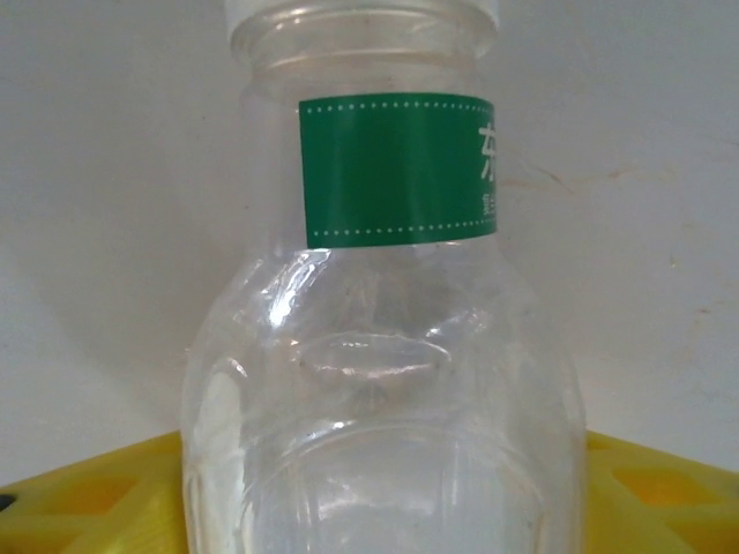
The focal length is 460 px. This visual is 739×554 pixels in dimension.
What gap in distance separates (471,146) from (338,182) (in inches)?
1.00

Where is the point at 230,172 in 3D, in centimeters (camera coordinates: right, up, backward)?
(-3.0, 2.2, -9.8)

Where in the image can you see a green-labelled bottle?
[381, 382]

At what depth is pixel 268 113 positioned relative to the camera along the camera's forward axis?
0.301ft

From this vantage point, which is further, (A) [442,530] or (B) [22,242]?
(B) [22,242]

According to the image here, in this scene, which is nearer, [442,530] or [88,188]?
[442,530]

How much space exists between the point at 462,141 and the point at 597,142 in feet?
0.123

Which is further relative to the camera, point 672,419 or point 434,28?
point 672,419

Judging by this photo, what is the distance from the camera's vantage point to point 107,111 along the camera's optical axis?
94mm

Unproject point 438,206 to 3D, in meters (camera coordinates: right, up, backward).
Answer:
(0.012, 0.012, -0.079)

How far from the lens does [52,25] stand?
0.089 m

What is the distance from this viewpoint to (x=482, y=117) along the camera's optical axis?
0.278 feet

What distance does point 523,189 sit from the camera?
3.95 inches

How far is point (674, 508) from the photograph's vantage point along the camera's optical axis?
0.198 feet

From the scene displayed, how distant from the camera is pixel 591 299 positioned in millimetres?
108

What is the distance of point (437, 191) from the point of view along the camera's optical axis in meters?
0.079

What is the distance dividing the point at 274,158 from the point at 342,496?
0.213ft

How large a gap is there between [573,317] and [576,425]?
0.027 meters
